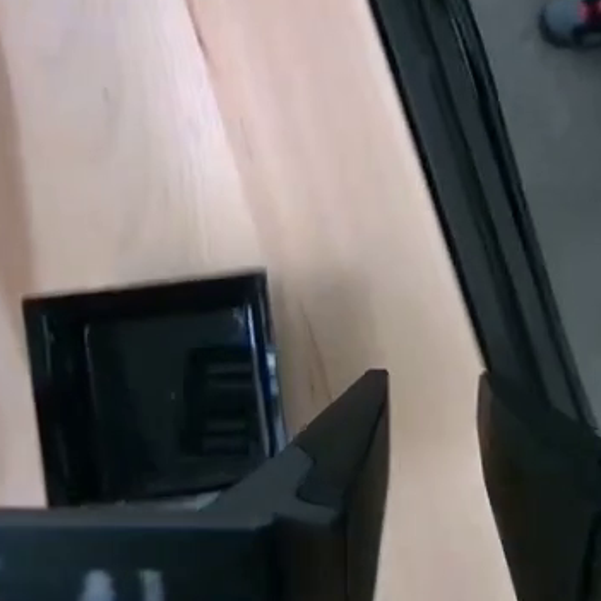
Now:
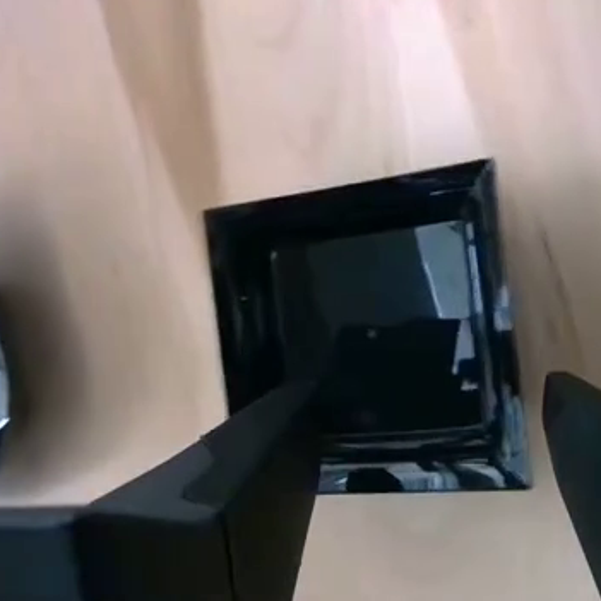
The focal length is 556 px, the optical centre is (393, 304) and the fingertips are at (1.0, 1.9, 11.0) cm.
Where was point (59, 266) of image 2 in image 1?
out of view
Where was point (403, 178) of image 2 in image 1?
[197, 276]
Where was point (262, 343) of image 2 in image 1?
[74, 403]
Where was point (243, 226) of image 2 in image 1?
[61, 314]
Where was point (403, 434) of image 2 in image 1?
[203, 473]
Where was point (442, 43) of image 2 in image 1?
[229, 165]
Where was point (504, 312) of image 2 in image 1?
[276, 380]
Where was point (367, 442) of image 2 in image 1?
[175, 482]
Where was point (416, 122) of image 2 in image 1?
[208, 226]
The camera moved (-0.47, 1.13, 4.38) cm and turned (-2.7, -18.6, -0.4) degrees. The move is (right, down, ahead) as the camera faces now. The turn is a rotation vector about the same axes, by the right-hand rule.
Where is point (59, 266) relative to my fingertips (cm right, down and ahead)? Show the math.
Same point in image 1: out of view, so can't triangulate
Depth: about 15.1 cm
Right of the camera = (x - centre x) * depth / focal length = (59 - 393) * 15.1 / 556 = -9.1 cm
Down from the camera = (y - centre y) * depth / focal length = (266 - 304) * 15.1 / 556 = -1.0 cm
Offset = (right, down, depth) - fingertips = (-9.1, -1.0, 15.1) - (1.0, 1.9, 11.0) = (-10.1, -2.9, 4.1) cm
Between the fingers? no
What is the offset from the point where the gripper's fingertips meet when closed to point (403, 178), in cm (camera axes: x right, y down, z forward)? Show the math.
Same point in image 1: (197, 276)
Lens distortion: small
Corrected for the turn = (197, 276) rotated by (2.7, 18.6, 0.4) degrees = (385, 251)
Disparity in y = 251 - 178 = 73 px
Pixels from centre = 251 - 304 = -53 px
Depth = (focal length * move down - pixels from centre * move ahead) / disparity = (556 * 1.13 - (-53) * 4.38) / 73 = (628.28 - (-232.14)) / 73 = 860.42 / 73 = 11.8 cm
Right of the camera = (x - centre x) * depth / focal length = (403 - 393) * 11.8 / 556 = 0.2 cm
Down from the camera = (y - centre y) * depth / focal length = (178 - 304) * 11.8 / 556 = -2.7 cm
Offset = (right, down, depth) - fingertips = (0.2, -2.7, 11.8) - (1.0, 1.9, 11.0) = (-0.8, -4.6, 0.8) cm
Between the fingers? no
